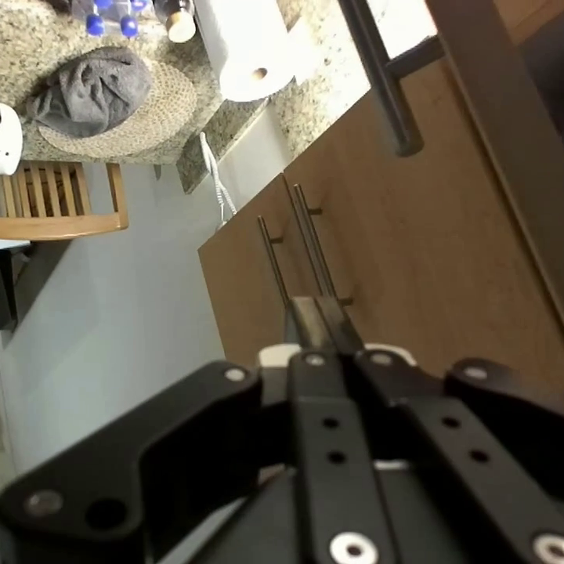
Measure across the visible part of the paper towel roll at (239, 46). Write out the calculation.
Physical span ≈ 15.1 cm
Edges: (208, 54), (287, 34)
Span in pixels = √((287 − 208)² + (54 − 34)²) = 81 px
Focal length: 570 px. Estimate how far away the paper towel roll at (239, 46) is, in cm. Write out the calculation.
Depth = focal length × physical span / span in pixels = 570 × 15.1 / 81 = 106.3 cm
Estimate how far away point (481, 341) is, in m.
0.571
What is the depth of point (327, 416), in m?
0.099
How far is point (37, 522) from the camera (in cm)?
8.1
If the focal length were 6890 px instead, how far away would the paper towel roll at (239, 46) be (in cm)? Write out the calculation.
Depth = focal length × physical span / span in pixels = 6890 × 15.1 / 81 = 1284.4 cm
